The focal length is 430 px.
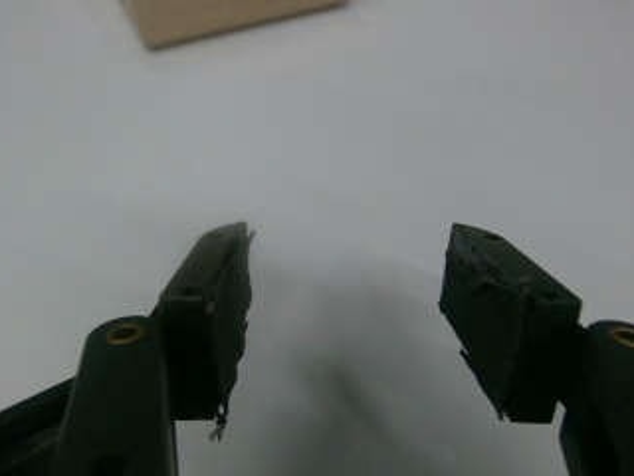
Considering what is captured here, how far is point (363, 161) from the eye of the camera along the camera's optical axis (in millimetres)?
183

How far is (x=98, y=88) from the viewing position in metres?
0.197

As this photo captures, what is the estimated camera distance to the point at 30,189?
0.162 meters

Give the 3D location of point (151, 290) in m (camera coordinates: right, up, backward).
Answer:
(-0.056, -0.018, -0.143)

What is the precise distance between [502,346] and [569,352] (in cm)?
1.0

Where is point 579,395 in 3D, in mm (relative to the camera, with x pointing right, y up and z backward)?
(39, -24, -65)

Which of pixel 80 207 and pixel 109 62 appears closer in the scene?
pixel 80 207

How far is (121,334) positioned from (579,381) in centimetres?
7.2

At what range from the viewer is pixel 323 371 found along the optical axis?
5.22 inches

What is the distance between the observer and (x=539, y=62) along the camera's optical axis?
23.5 centimetres

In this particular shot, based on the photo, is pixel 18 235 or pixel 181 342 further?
pixel 18 235

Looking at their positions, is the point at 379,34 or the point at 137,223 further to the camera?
the point at 379,34

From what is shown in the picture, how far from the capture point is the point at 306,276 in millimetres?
151

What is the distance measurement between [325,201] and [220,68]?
0.315 feet

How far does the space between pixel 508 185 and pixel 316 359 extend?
0.364ft

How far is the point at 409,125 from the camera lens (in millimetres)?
198

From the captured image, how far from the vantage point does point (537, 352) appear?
72mm
